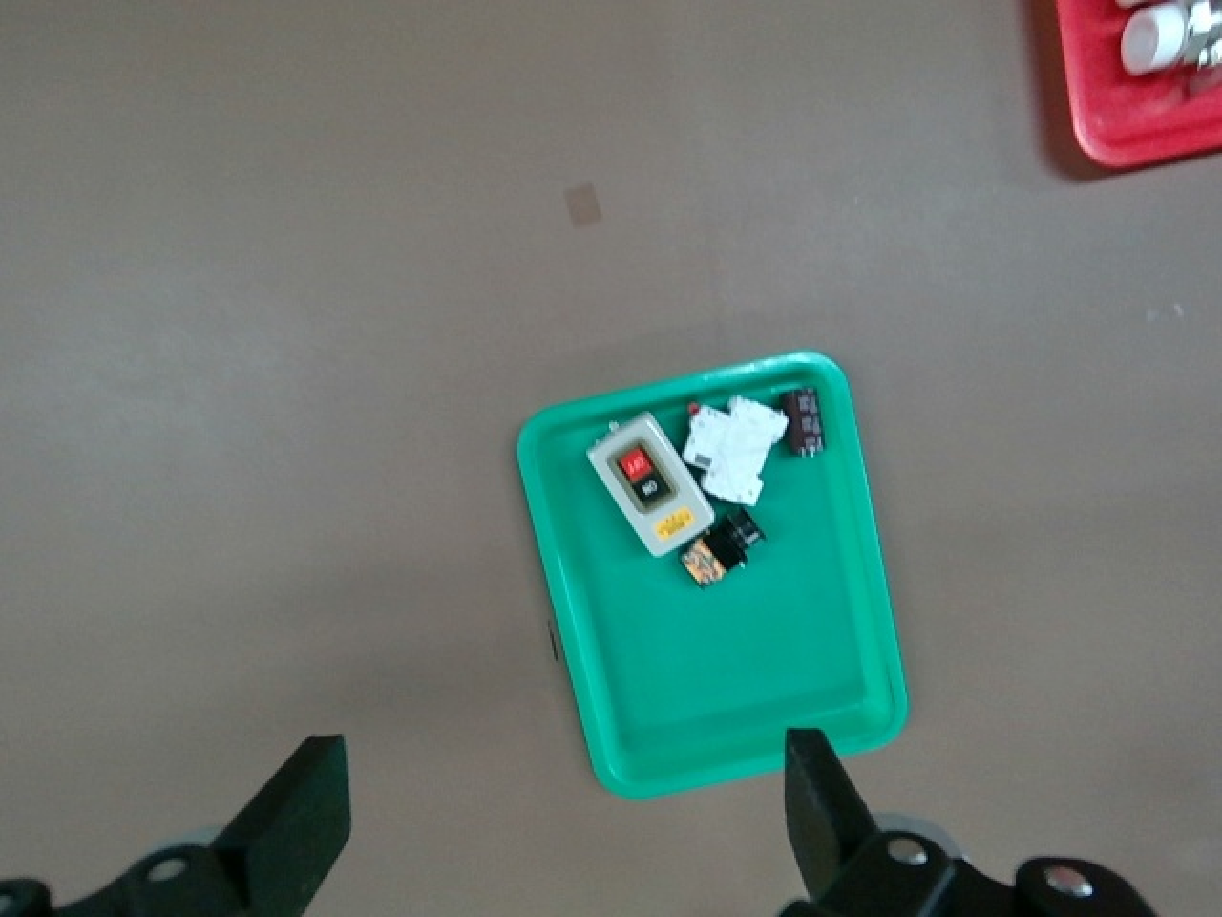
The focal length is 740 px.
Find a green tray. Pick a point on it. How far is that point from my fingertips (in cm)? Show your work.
Where the fingertips would meet: pixel (570, 746), depth ≈ 16.4 cm
Green tray: pixel (694, 677), depth ≈ 62.4 cm
Forward = object depth - fingertip depth = 62.4 - 16.4 = 46.0 cm
Right of the fingertips ≈ 7.5 cm
Down from the fingertips ≈ 11.5 cm
Distance = sqrt(forward^2 + right^2 + down^2) = sqrt(46.0^2 + 7.5^2 + 11.5^2) = 48.0 cm
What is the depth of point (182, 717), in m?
0.63
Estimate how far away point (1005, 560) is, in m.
0.62
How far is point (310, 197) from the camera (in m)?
0.58
